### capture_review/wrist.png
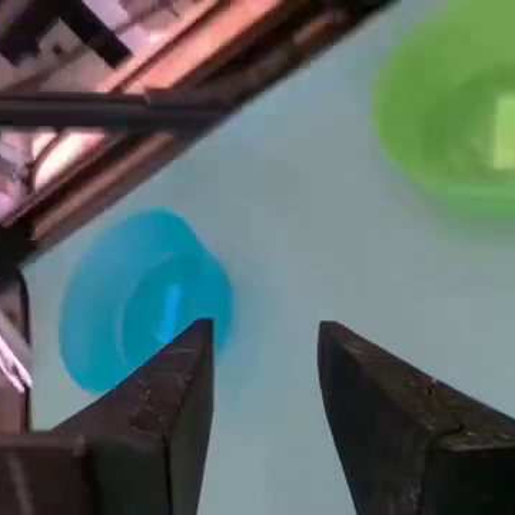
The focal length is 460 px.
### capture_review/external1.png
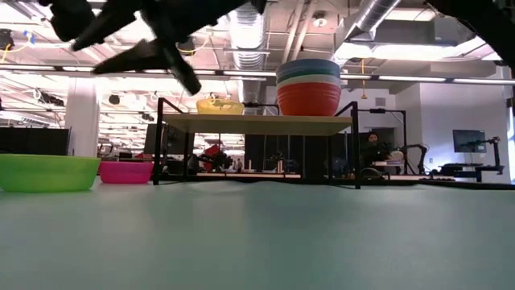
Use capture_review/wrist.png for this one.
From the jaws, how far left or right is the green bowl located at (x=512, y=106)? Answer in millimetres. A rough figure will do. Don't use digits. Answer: right: one hundred forty-four millimetres
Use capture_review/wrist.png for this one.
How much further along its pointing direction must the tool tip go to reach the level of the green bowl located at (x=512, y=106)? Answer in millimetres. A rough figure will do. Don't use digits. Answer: one hundred sixty millimetres
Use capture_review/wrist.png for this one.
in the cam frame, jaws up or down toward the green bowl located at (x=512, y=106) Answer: up
